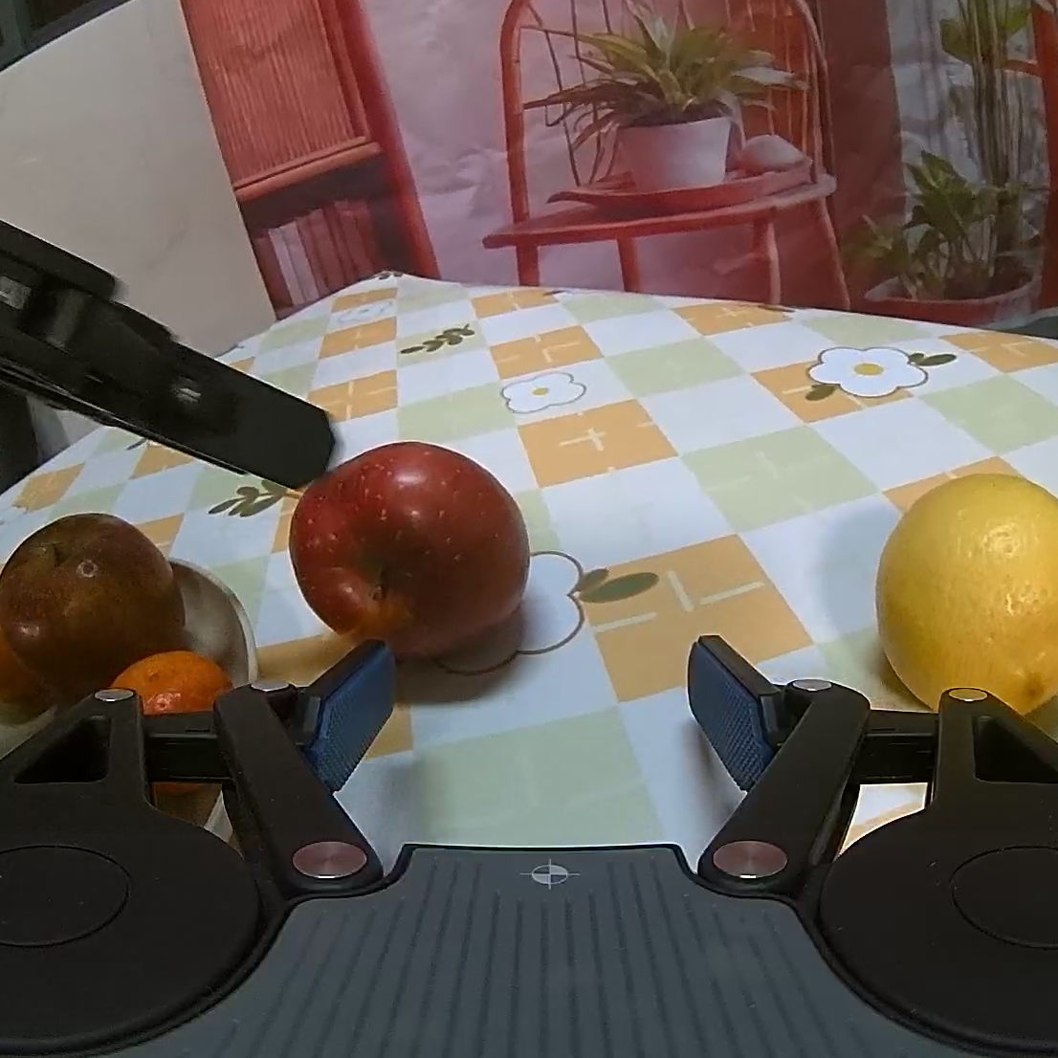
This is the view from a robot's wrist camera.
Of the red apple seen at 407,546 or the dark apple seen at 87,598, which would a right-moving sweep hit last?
the red apple
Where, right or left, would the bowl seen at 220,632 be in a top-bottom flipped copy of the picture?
left
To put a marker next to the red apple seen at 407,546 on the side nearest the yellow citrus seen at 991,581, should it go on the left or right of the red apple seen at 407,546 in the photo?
right
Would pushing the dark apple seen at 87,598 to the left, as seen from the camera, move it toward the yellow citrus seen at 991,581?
no
